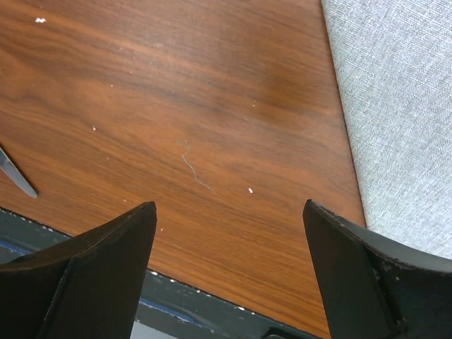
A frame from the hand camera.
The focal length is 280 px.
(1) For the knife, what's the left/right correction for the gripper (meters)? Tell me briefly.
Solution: Around 0.231 meters to the left.
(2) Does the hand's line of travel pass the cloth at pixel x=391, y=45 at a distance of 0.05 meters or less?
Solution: No
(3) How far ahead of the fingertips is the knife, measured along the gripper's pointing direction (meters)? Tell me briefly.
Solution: About 0.106 meters, forward only.
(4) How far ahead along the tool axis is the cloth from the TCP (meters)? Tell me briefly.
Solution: I'd say 0.093 meters.
